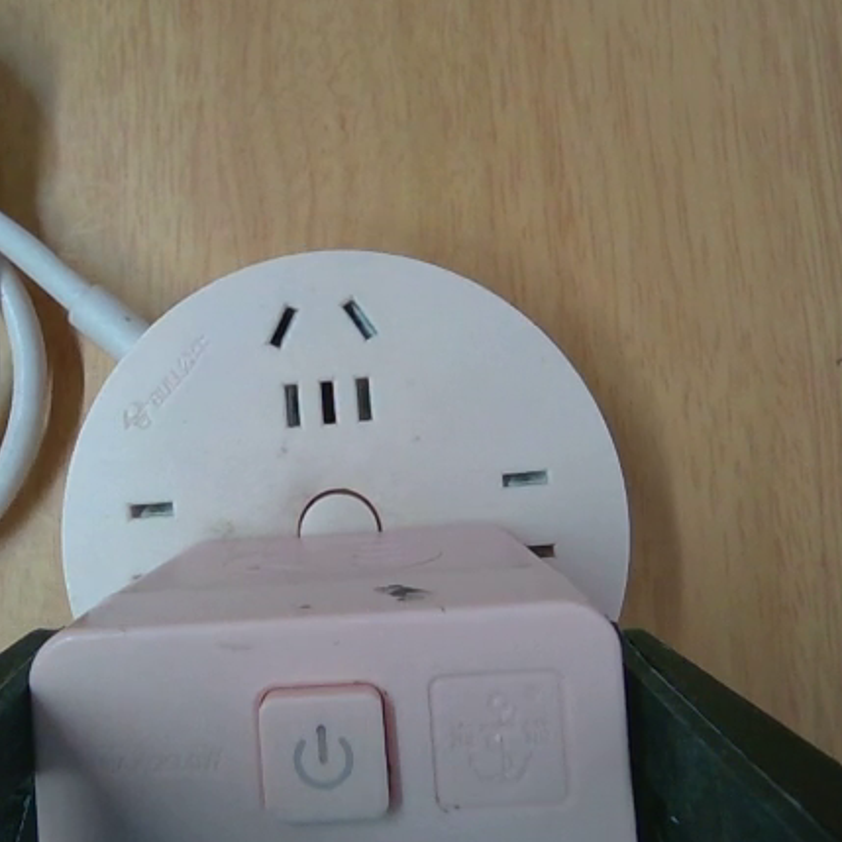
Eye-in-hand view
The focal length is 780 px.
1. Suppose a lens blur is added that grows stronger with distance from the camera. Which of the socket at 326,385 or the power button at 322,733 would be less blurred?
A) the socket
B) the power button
B) the power button
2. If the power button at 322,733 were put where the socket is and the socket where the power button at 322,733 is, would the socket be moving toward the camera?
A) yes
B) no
A) yes
